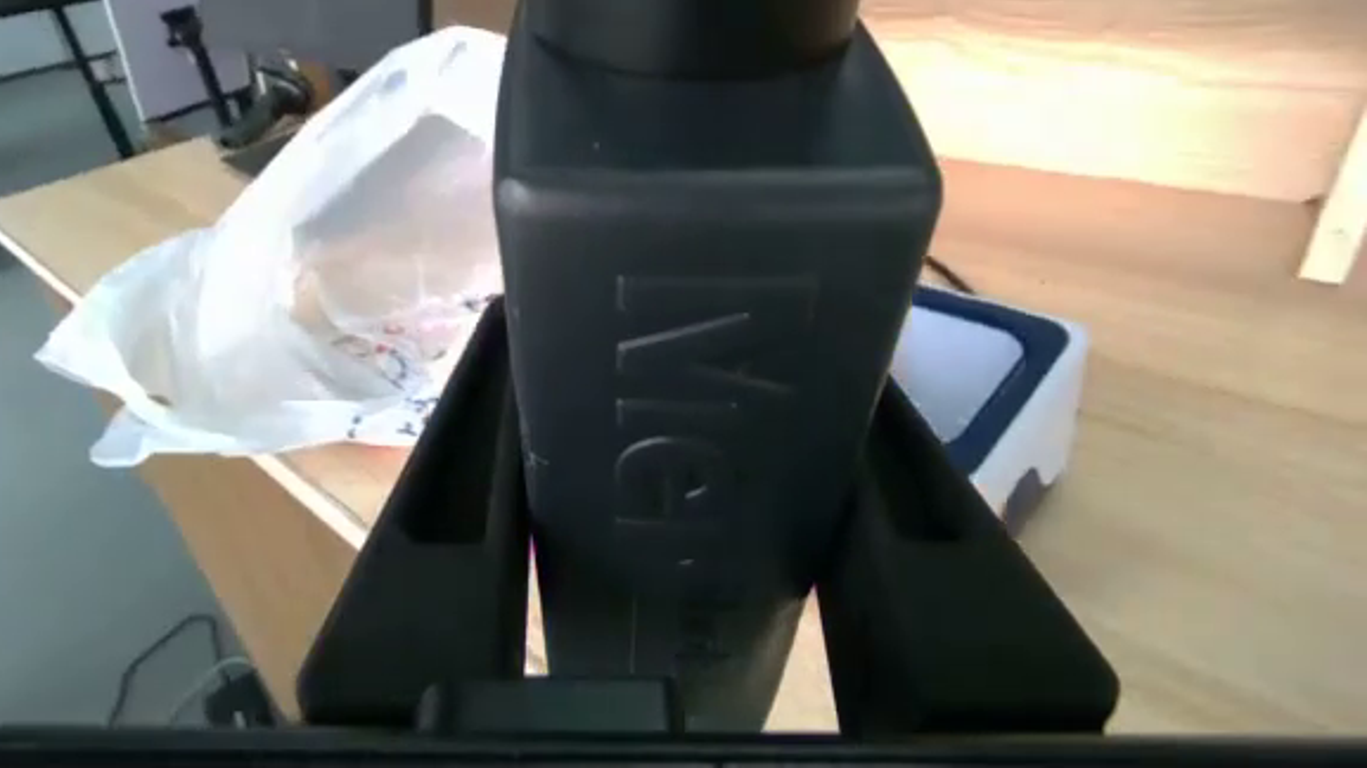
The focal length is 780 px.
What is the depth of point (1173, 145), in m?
0.477
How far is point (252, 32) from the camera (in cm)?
81.7
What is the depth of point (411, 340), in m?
0.459
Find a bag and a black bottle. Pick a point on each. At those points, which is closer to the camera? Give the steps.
Bag: at (268, 337), depth ≈ 44.1 cm
Black bottle: at (716, 190), depth ≈ 5.5 cm
Compare the depths: 5.5 < 44.1
Closer: black bottle
